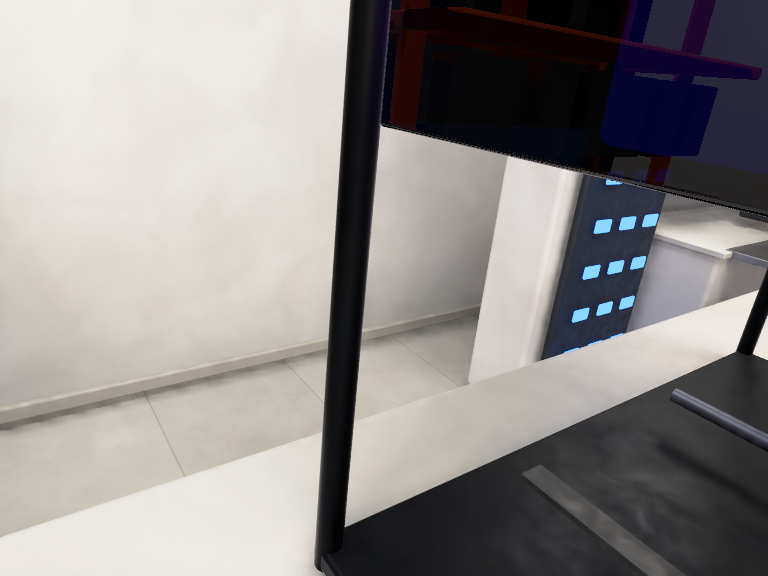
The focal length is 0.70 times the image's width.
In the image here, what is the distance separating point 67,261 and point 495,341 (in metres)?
1.638

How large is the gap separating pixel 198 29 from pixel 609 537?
6.474 ft

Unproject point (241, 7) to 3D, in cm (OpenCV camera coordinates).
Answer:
(-50.4, -99.3, 191.8)

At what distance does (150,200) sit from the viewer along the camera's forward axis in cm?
197.5

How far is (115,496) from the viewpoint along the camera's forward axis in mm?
1638

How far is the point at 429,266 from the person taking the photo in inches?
114.56

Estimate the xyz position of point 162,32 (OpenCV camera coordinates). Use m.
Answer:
(-0.739, -0.852, 1.807)

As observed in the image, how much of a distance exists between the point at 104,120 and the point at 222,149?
0.408 metres

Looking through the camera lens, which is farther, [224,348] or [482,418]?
[224,348]

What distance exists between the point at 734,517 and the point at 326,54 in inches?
80.49

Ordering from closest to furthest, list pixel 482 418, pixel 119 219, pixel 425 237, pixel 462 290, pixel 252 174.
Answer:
pixel 482 418, pixel 119 219, pixel 252 174, pixel 425 237, pixel 462 290

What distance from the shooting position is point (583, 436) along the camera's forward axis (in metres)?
0.746

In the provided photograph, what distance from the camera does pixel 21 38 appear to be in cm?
160.5

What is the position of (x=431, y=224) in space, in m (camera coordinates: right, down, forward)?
(0.246, -0.329, 2.809)

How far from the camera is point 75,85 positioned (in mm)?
1722

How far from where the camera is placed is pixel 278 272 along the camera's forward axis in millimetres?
2390

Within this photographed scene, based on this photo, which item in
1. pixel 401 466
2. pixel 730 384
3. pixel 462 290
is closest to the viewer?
pixel 401 466

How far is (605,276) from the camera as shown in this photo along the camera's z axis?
7.129ft

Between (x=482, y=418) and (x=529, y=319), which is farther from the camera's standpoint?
(x=529, y=319)

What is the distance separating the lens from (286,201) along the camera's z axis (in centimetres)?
228.9

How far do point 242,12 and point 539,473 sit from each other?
76.32 inches

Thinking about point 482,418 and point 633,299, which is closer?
point 482,418

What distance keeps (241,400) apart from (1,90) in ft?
4.278
